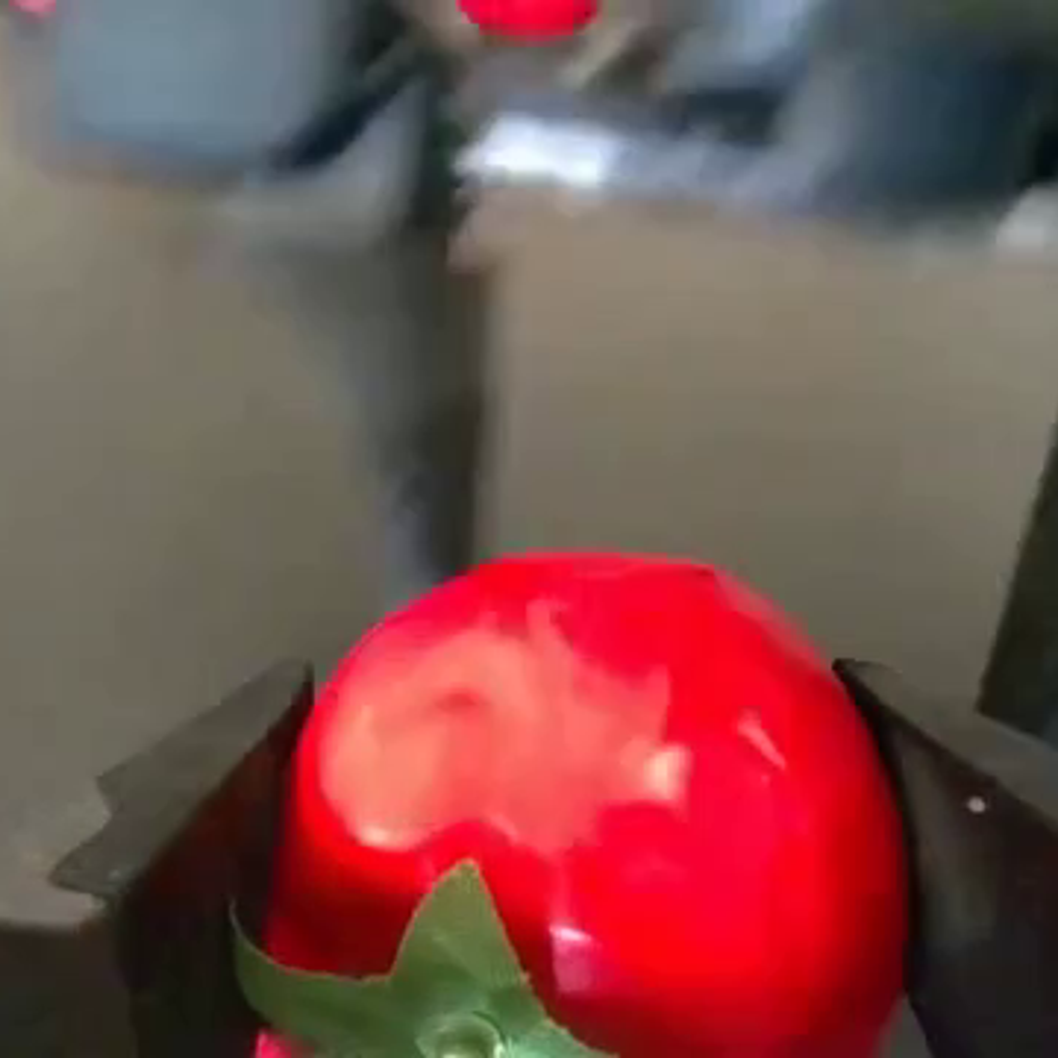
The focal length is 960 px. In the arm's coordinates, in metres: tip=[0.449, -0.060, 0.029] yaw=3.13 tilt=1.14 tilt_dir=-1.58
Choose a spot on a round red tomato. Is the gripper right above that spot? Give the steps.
Round red tomato: at (583, 809)
Spot straight below the gripper: (575, 704)
Offset right in the image ≈ -0.002 m
Offset up in the image ≈ -0.027 m
Image right, in the arm's axes = (cos(yaw), sin(yaw)) = (cos(3.13), sin(3.13)) = (-1.000, 0.012)
Image up, in the arm's axes = (-sin(yaw), cos(yaw)) = (-0.012, -1.000)
Move = offset right × image right + offset up × image up = -0.002 × (-1.000, 0.012) + (-0.027) × (-0.012, -1.000) = (0.002, 0.027) m
New position = tip + move = (0.449, -0.060) + (0.002, 0.027) = (0.451, -0.033) m
Length of the move = √(0.002² + 0.027²) = 0.027 m
Lined up (within 0.02 m)? 0.027 ≥ 0.02, so no
